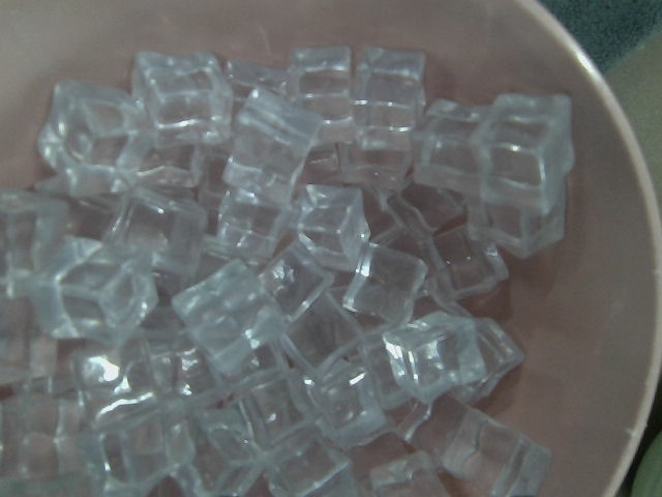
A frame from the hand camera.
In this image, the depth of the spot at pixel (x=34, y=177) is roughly 6 in.
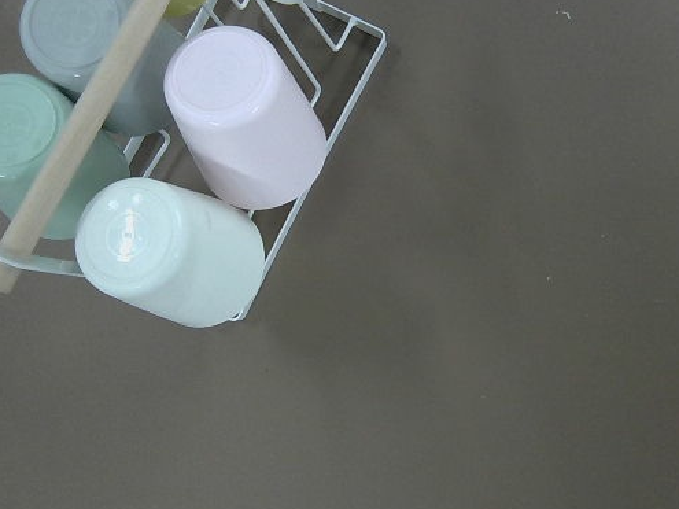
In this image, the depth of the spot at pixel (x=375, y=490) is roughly 17 in.
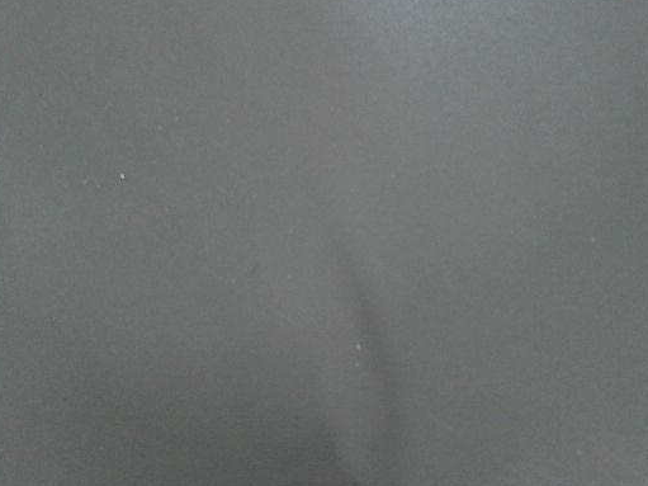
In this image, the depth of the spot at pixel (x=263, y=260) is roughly 7 in.
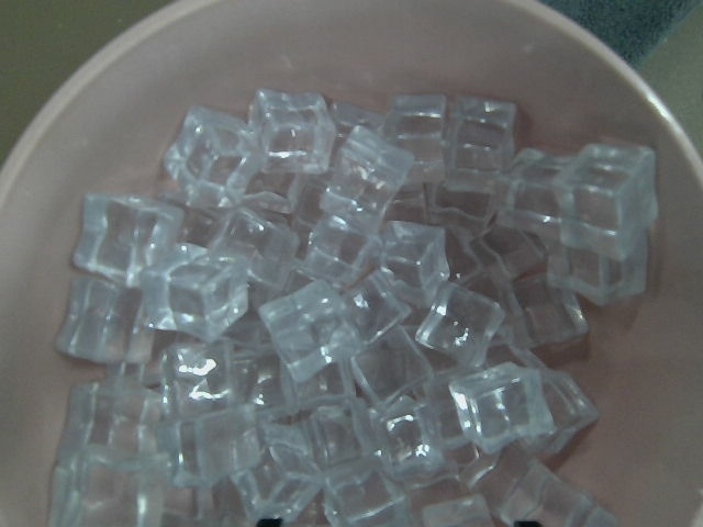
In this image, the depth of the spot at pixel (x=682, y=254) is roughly 6 in.
